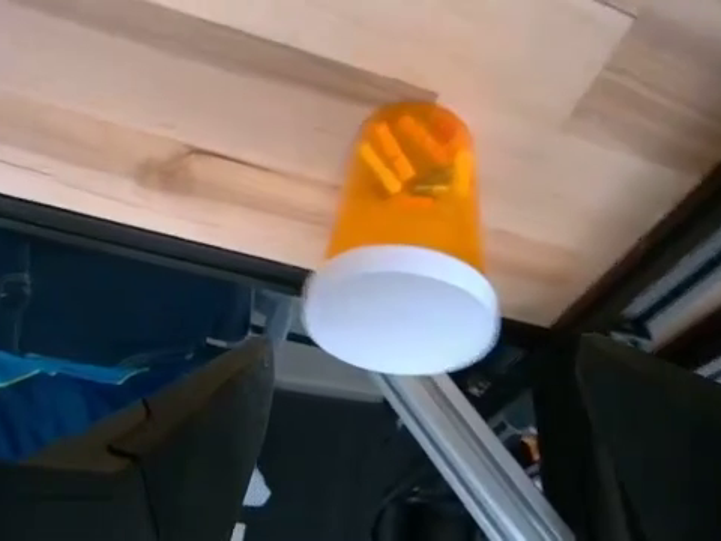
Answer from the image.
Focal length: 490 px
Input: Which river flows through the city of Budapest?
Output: The Danube
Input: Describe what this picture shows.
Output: A translucent orange container with a white lid and small pieces inside is seen against a pale wooden surface, with dark gripper fingers at the lower edges and a metal rail and blue fabric beyond.
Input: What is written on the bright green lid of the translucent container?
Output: The lid is white, not green, and no writing is visible on it.
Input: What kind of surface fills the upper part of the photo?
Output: It is a light wooden surface with visible grain and darker patches.
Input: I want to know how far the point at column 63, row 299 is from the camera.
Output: approx. 67.9 cm
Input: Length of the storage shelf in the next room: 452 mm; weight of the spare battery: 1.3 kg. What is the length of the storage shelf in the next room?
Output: 452 mm
